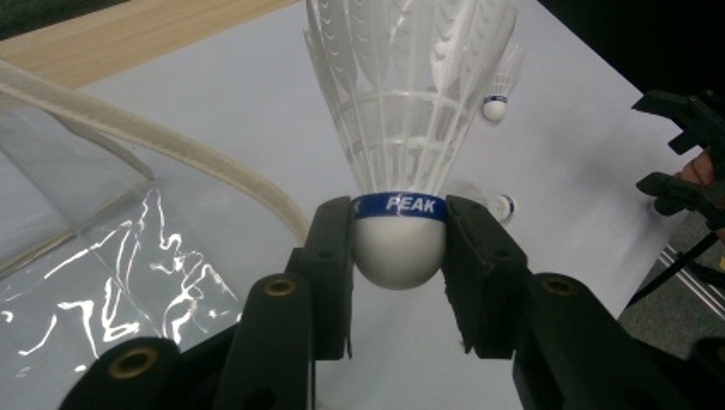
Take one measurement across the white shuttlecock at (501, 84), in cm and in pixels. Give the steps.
Physical size: about 8.7 cm
Edges: (489, 119), (516, 45)
Size in the image = sqrt((516 - 489)^2 + (119 - 45)^2) = 79 px
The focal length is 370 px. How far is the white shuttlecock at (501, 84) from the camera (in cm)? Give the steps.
Depth = focal length * physical size / size in the image = 370 * 8.7 / 79 = 40.7 cm
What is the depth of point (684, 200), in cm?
32.1
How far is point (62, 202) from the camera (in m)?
0.300
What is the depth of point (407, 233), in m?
0.088
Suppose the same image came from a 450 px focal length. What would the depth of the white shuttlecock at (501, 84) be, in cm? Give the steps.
Depth = focal length * physical size / size in the image = 450 * 8.7 / 79 = 49.6 cm
